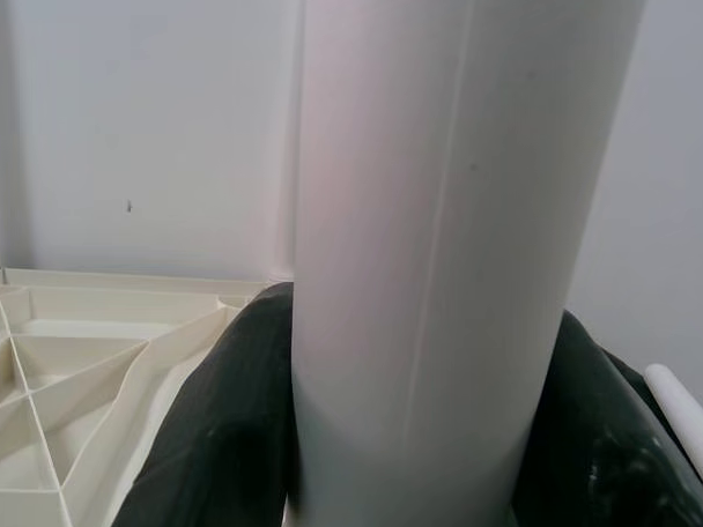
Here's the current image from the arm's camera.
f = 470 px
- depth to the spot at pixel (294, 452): 65 mm
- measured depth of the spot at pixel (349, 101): 54 mm
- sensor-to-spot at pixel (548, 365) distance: 62 mm
